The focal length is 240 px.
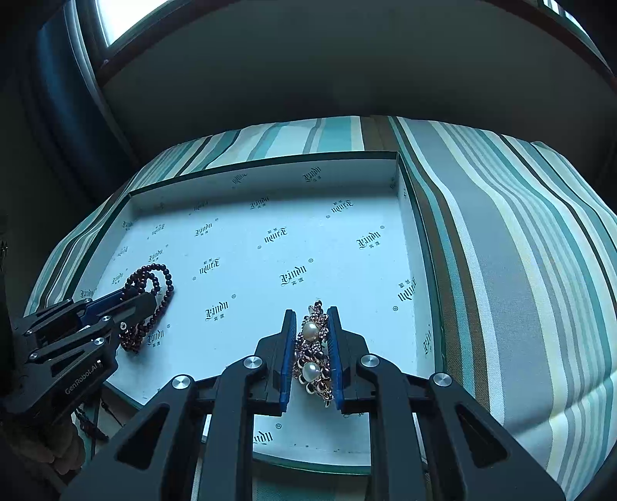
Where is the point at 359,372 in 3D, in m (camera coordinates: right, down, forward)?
(0.016, 0.038, 0.072)

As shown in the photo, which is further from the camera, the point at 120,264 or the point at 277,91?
the point at 277,91

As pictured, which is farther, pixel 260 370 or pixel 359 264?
pixel 359 264

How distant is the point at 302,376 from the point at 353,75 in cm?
62.5

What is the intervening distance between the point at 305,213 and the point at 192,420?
6.67 inches

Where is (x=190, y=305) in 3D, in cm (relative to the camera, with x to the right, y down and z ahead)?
(-9.0, 3.5, 15.9)

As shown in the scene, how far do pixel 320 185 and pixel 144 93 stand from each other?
2.559 ft

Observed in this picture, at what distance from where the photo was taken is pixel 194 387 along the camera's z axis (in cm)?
6.2

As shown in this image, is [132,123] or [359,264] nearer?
[359,264]

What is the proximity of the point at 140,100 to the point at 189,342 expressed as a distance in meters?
0.847

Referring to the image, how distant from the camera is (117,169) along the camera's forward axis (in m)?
0.591

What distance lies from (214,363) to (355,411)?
0.101 m

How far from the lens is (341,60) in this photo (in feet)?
1.381

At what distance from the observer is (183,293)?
167mm

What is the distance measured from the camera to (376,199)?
0.628 feet

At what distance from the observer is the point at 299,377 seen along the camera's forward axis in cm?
10.7

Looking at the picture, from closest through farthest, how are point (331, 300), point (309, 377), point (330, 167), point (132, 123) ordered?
point (309, 377) < point (331, 300) < point (330, 167) < point (132, 123)

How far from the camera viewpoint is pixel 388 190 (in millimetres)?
195

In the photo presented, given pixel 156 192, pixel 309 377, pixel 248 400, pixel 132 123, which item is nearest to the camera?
pixel 248 400

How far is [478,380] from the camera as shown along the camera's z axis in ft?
0.313

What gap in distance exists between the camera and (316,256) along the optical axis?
6.58 inches

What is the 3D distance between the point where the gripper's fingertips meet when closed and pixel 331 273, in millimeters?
40

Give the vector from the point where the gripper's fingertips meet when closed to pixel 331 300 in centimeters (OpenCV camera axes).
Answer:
(1.2, -1.0, 1.5)

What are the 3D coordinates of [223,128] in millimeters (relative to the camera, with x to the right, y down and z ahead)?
(-268, -398, 607)

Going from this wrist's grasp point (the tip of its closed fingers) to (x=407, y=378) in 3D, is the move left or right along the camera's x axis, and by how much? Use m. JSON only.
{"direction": "right", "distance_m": 0.033}

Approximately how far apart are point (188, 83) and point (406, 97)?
2.007ft

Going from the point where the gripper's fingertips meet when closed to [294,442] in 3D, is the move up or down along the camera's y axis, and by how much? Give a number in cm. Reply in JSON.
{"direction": "down", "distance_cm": 6.0}
